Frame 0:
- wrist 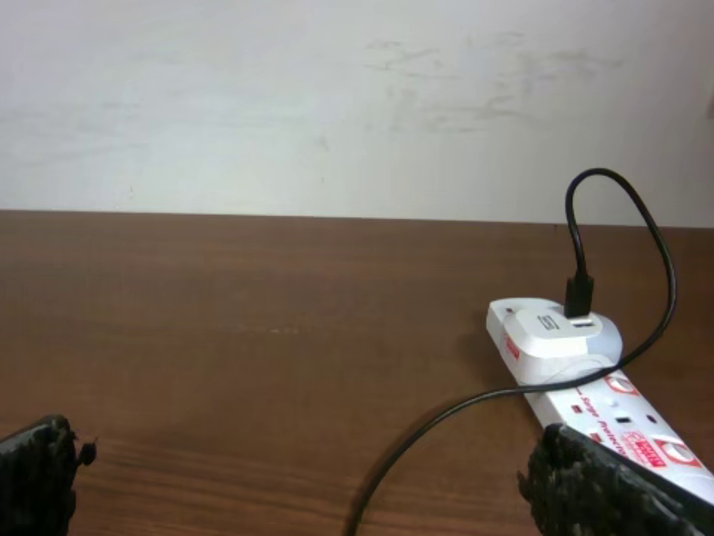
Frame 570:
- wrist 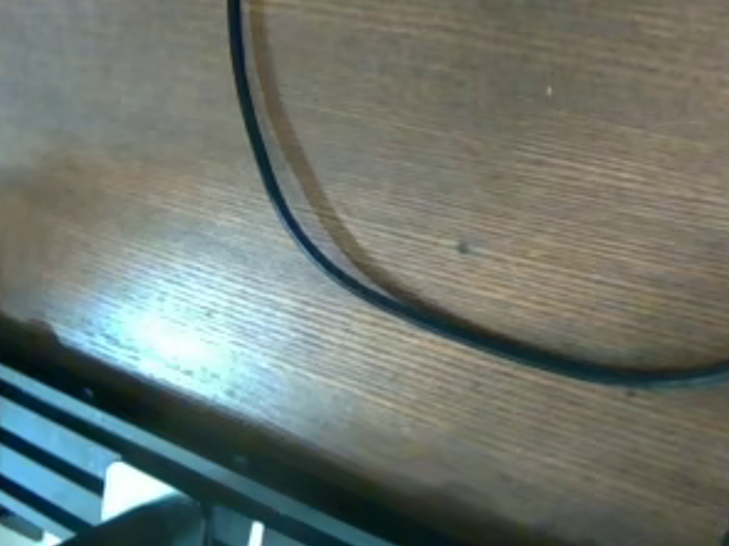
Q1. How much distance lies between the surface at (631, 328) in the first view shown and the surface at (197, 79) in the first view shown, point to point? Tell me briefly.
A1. About 52.3 cm apart.

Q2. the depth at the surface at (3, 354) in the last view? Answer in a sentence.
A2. Its depth is about 33.6 cm.

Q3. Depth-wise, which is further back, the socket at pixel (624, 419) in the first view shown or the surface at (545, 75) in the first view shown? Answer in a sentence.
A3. That would be the surface at (545, 75) in the first view shown.

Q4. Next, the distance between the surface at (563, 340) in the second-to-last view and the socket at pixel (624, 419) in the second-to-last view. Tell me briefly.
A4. Approximately 5.6 cm.

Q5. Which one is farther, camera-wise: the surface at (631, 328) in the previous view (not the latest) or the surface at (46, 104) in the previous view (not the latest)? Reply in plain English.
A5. Farther: the surface at (46, 104) in the previous view (not the latest)

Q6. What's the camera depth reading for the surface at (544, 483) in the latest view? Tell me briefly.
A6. Depth: 24.1 cm.

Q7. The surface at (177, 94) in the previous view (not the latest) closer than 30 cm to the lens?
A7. nope

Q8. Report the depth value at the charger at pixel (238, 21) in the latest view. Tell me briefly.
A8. 27.5 cm or so.

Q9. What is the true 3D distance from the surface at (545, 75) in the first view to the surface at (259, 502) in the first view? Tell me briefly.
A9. Estimated: 50.8 cm.

